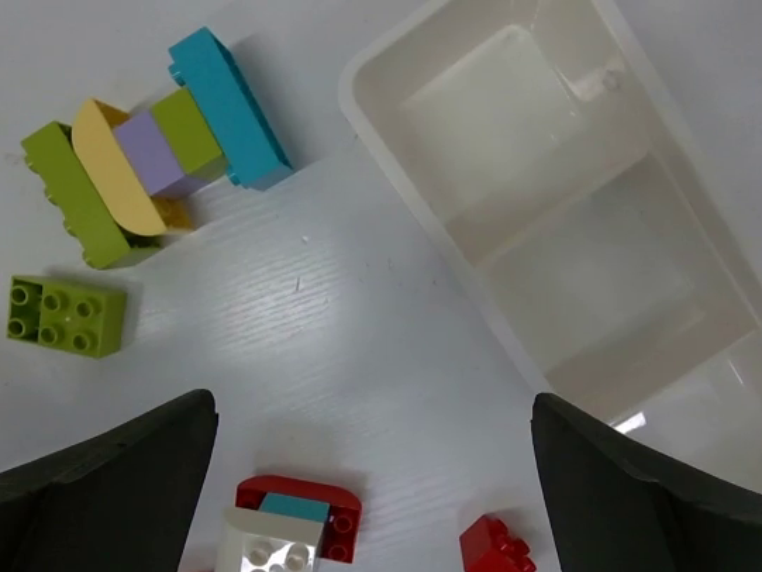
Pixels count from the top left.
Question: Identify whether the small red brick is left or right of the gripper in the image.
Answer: right

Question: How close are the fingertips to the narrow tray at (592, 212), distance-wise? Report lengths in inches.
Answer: 6.5

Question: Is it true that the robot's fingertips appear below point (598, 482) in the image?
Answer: no

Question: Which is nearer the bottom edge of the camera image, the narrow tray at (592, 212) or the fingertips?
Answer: the fingertips

